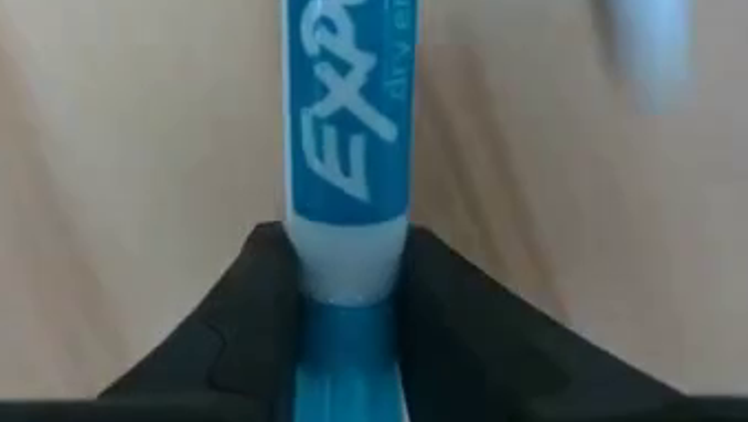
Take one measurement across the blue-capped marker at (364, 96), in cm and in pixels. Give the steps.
Real size ~ 1.5 cm
Edge pixels: (285, 96), (411, 96)
Size in the image = 411 - 285 = 126 px
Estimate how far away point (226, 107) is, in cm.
11.6
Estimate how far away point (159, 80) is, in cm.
11.7
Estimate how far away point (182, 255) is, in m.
0.120
